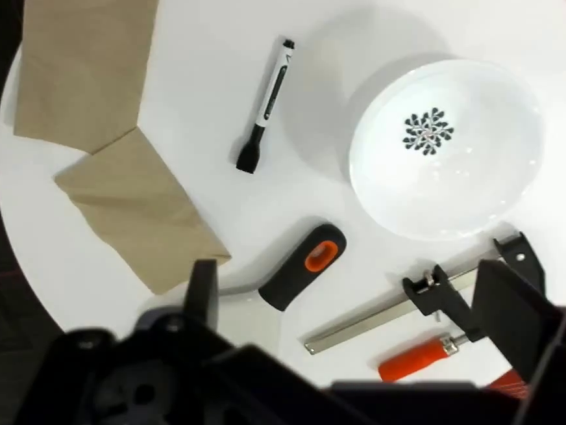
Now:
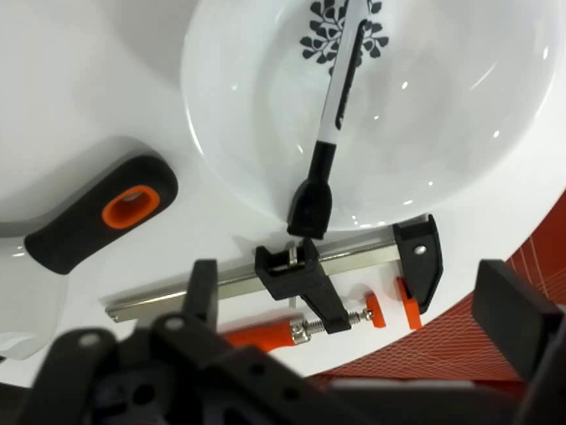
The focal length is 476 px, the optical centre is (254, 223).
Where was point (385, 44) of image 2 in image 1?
[452, 131]
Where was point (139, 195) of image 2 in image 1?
[324, 249]
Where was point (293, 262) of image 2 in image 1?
[431, 284]
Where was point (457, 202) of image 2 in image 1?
[537, 218]
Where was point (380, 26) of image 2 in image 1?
[446, 123]
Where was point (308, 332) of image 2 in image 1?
[456, 344]
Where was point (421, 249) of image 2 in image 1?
[521, 256]
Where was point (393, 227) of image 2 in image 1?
[494, 244]
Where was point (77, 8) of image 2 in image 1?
[284, 152]
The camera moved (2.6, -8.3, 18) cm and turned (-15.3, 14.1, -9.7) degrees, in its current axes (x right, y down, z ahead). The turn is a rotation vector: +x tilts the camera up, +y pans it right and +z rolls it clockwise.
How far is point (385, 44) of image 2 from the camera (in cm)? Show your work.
In image 1: (452, 131)
Lens distortion: small
Without the rotation = (452, 131) rotated by (15.3, -14.1, 9.7) degrees = (358, 28)
Disparity in x = 358 − 385 = -27 px
Pixels from centre = 358 − 254 = 104 px
Depth = (focal length × move right − pixels from centre × move ahead) ÷ disparity = (476 × 2.6 − 104 × 18) ÷ (-27) = (1237.6 − 1872) ÷ (-27) = -634.4 ÷ (-27) = 23.5 cm
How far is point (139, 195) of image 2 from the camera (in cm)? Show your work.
In image 1: (324, 249)
Lens distortion: small
Without the rotation = (324, 249) rotated by (15.3, -14.1, 9.7) degrees = (212, 122)
Disparity in x = 212 − 139 = 73 px
Pixels from centre = 212 − 254 = -42 px
Depth = (focal length × move right − pixels from centre × move ahead) ÷ disparity = (476 × 2.6 − (-42) × 18) ÷ 73 = (1237.6 − (-756)) ÷ 73 = 1993.6 ÷ 73 = 27.3 cm
